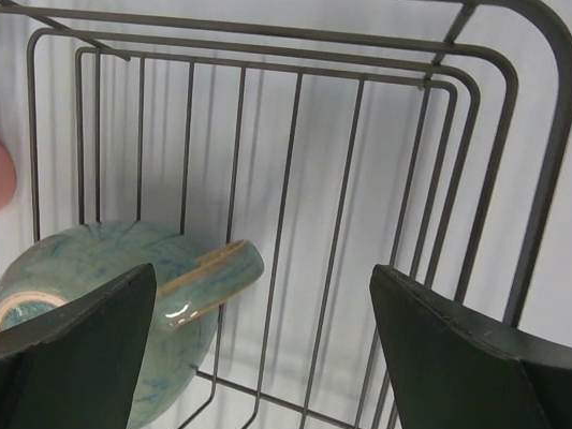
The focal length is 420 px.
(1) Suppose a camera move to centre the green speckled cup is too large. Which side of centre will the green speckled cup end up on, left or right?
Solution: right
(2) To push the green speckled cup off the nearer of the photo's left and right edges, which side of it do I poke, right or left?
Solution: right
